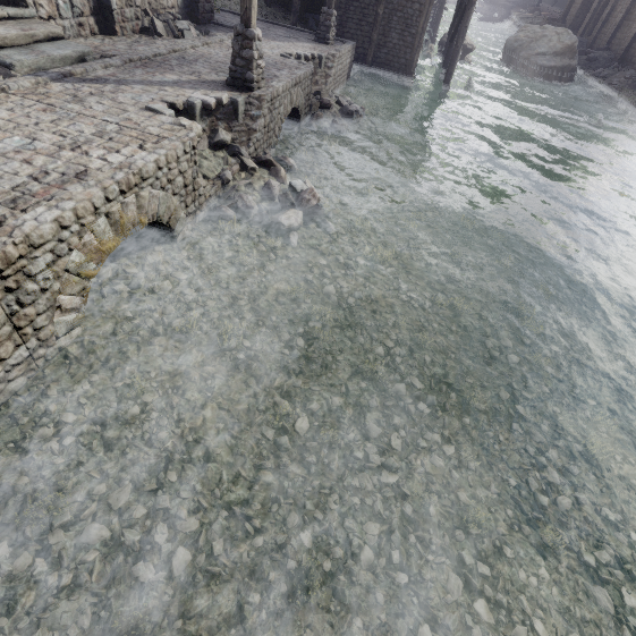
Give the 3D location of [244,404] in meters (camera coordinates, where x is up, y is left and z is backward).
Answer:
(-1.20, 1.03, -5.13)

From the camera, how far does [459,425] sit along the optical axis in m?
5.71

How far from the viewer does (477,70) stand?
29.8m

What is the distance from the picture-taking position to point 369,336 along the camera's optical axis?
6.60 m

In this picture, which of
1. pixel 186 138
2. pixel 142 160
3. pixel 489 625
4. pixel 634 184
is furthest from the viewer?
pixel 634 184

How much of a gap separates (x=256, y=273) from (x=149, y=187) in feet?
7.57

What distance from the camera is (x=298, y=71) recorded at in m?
11.3

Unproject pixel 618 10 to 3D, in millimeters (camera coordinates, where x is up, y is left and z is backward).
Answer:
(31661, -30939, -36318)

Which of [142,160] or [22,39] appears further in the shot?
[22,39]

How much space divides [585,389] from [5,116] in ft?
37.2

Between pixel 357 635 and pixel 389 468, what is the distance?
178 centimetres

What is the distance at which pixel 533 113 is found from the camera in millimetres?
23092

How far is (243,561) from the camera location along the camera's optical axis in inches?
154

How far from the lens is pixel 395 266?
27.2 feet

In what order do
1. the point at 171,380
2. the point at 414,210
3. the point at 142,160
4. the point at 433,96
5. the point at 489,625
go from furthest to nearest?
the point at 433,96 > the point at 414,210 > the point at 142,160 > the point at 171,380 > the point at 489,625

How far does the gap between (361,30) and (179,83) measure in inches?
662

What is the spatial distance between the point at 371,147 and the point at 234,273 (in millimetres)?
8934

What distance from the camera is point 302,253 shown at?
7.81 m

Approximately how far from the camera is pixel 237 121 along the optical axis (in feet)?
29.2

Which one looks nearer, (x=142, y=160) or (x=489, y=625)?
(x=489, y=625)

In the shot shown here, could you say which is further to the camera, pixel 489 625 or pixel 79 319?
pixel 79 319

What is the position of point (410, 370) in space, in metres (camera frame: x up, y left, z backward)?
(-0.89, -1.60, -6.24)

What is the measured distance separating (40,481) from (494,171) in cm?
1632
